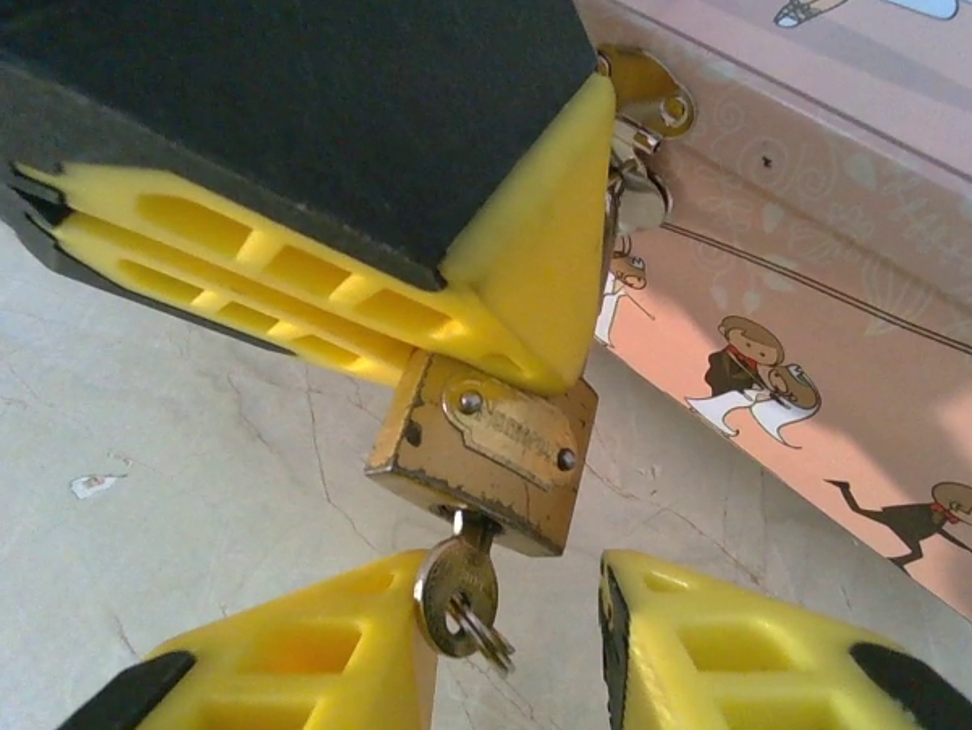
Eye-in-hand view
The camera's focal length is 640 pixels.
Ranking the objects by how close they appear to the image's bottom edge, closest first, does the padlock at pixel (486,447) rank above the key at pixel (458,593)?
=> No
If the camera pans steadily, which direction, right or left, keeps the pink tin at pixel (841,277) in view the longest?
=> Right
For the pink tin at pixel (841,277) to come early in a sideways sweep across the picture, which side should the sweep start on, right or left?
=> Right
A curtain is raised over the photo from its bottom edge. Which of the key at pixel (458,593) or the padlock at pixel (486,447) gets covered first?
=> The key
